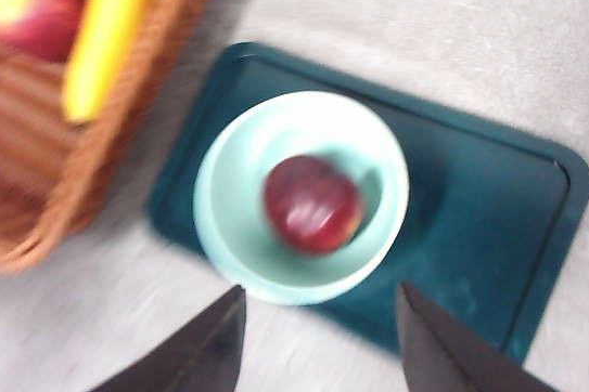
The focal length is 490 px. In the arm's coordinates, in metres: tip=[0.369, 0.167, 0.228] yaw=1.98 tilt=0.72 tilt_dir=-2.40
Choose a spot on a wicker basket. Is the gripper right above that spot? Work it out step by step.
Wicker basket: at (39, 170)
Where the gripper would land: (403, 322)
Error right in the picture ~ -0.270 m
Error up in the picture ~ 0.111 m
Picture right, in the arm's axes = (cos(yaw), sin(yaw)) = (cos(1.98), sin(1.98)) = (-0.398, 0.917)
Picture up, in the arm's axes = (-sin(yaw), cos(yaw)) = (-0.917, -0.398)
Move = error right * picture right + error up * picture up = -0.270 * (-0.398, 0.917) + 0.111 * (-0.917, -0.398) = (0.006, -0.292) m
New position = tip + move = (0.369, 0.167) + (0.006, -0.292) = (0.375, -0.125) m
Distance to move = sqrt(0.006**2 + (-0.292)**2) = 0.292 m
Lined up (within 0.02 m)? 0.292 >= 0.02, so no
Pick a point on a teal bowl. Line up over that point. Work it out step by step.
Teal bowl: at (325, 125)
Where the gripper would land: (403, 322)
Error right in the picture ~ -0.039 m
Error up in the picture ~ 0.119 m
Picture right, in the arm's axes = (cos(yaw), sin(yaw)) = (cos(1.98), sin(1.98)) = (-0.398, 0.917)
Picture up, in the arm's axes = (-sin(yaw), cos(yaw)) = (-0.917, -0.398)
Move = error right * picture right + error up * picture up = -0.039 * (-0.398, 0.917) + 0.119 * (-0.917, -0.398) = (-0.094, -0.083) m
New position = tip + move = (0.369, 0.167) + (-0.094, -0.083) = (0.275, 0.084) m
Distance to move = sqrt((-0.094)**2 + (-0.083)**2) = 0.125 m
Lined up already (within 0.02 m)? 0.125 >= 0.02, so no
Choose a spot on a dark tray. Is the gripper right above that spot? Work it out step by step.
Dark tray: at (499, 195)
Where the gripper would land: (403, 322)
Error right in the picture ~ 0.063 m
Error up in the picture ~ 0.076 m
Picture right, in the arm's axes = (cos(yaw), sin(yaw)) = (cos(1.98), sin(1.98)) = (-0.398, 0.917)
Picture up, in the arm's axes = (-sin(yaw), cos(yaw)) = (-0.917, -0.398)
Move = error right * picture right + error up * picture up = 0.063 * (-0.398, 0.917) + 0.076 * (-0.917, -0.398) = (-0.095, 0.028) m
New position = tip + move = (0.369, 0.167) + (-0.095, 0.028) = (0.274, 0.195) m
Distance to move = sqrt((-0.095)**2 + 0.028**2) = 0.099 m
Lined up (within 0.02 m)? 0.099 >= 0.02, so no
